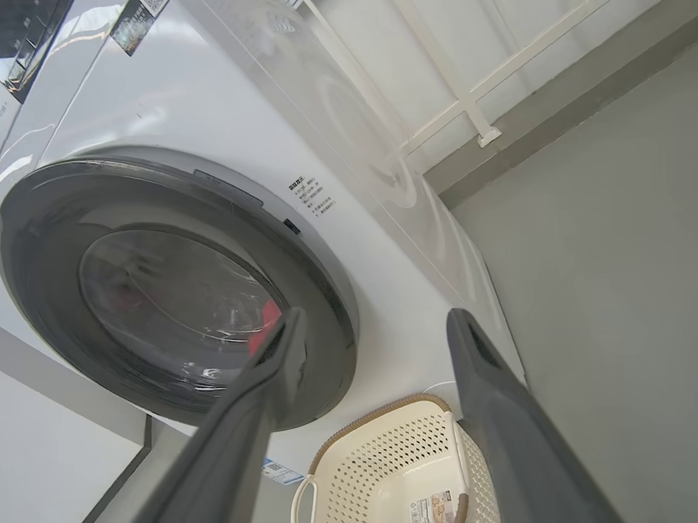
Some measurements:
Measured in 3D, the distance from point 563,86 to point 294,82 is 0.92 metres.
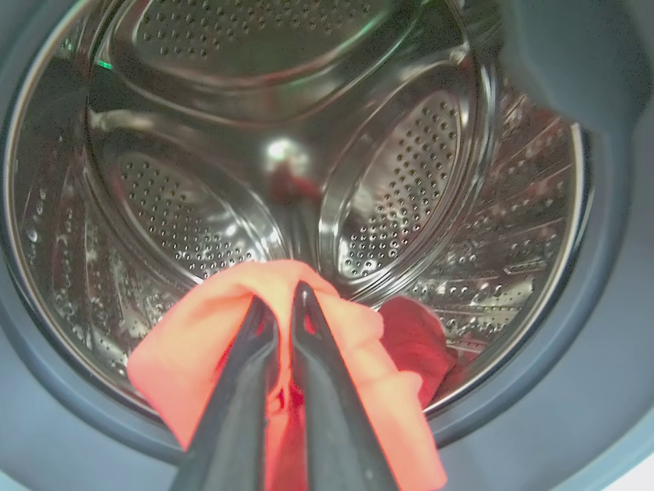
Measured in 3D, the distance from point 6,369 to point 24,402 is 0.02 metres.
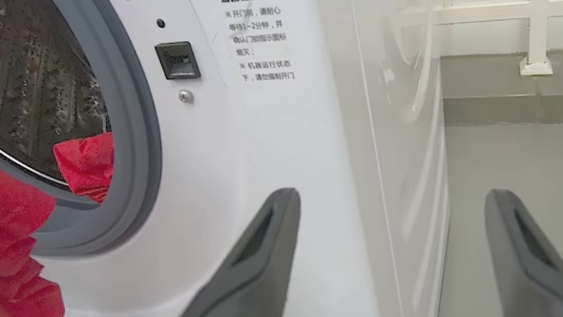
Measured in 3D, the distance from point 156,85 to point 304,185 is 0.11 metres.
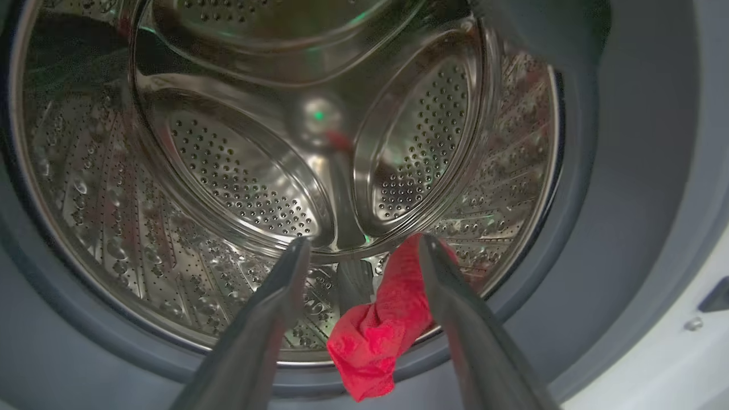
Measured in 3D, the distance from point 674,265 to point 82,380 is 0.29 metres.
